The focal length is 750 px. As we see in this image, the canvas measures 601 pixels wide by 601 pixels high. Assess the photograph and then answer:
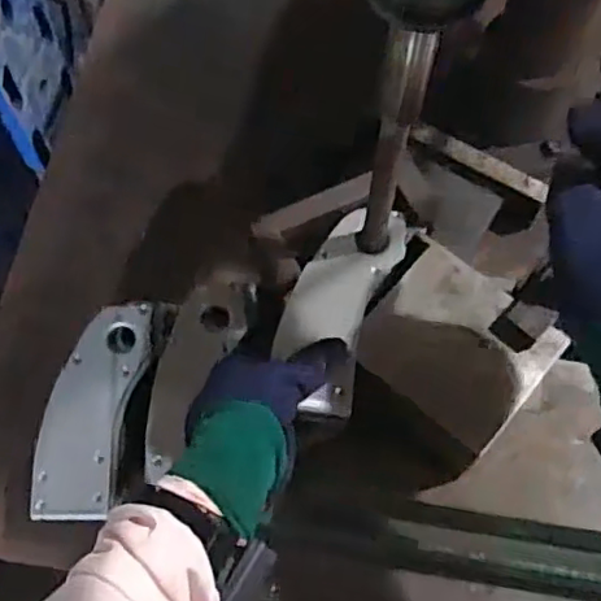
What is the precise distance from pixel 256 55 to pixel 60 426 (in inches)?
18.74

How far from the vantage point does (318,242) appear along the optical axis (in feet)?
1.871

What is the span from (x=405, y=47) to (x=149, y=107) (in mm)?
480

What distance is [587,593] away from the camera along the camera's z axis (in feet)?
1.883

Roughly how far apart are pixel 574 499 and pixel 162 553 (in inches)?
13.44

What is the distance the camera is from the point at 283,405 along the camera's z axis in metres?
0.487

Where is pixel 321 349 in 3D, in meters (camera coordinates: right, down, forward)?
(0.015, 0.035, 0.522)

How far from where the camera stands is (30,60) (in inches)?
37.39

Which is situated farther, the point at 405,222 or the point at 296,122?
the point at 296,122

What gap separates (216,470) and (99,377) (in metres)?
0.185

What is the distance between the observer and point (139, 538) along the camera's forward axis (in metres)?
0.399

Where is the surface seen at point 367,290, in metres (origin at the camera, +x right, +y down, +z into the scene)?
(0.050, -0.007, 0.556)

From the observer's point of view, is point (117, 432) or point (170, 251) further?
point (170, 251)

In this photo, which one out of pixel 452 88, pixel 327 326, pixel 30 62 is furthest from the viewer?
pixel 30 62

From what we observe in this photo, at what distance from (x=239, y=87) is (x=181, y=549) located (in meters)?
0.570

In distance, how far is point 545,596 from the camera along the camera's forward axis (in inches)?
23.22

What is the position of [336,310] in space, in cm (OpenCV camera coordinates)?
(2.7, 0.8, 54.8)

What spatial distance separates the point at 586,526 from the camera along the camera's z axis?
1.855ft

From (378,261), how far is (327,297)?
0.049 meters

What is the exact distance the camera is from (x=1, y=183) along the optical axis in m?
1.105

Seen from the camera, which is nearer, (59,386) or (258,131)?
(59,386)

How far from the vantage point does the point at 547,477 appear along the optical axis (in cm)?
58.3

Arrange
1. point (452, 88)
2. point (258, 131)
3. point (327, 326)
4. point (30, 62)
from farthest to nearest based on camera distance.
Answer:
point (30, 62)
point (258, 131)
point (452, 88)
point (327, 326)
